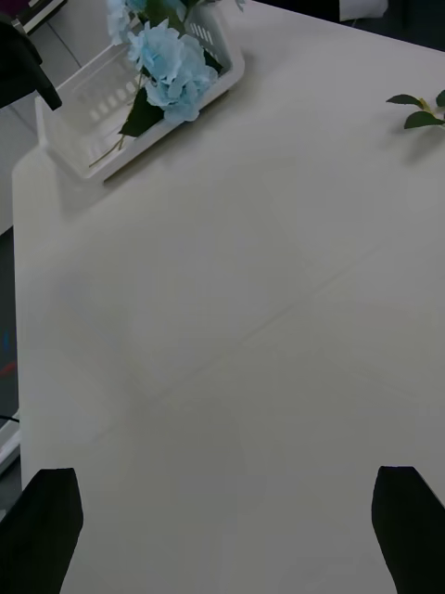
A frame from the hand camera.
> Which is farther from the spot the photo was taken from, the blue flowers @ x=171, y=60 or the spot at pixel x=77, y=518?
the blue flowers @ x=171, y=60
> I need the actual distance from the blue flowers @ x=171, y=60 to the spot at pixel x=171, y=200, not the on-screen one.
around 225 mm
> What's the distance from my viewpoint to the spot at pixel x=37, y=446?
around 431 mm
> between the spot at pixel x=304, y=428 and the spot at pixel x=313, y=197 which is further from camera
the spot at pixel x=313, y=197
> How far back from the lens is the spot at pixel x=95, y=275?
around 555 mm
> How far into the scene is the spot at pixel x=171, y=200, counting from the camera?
around 567 mm
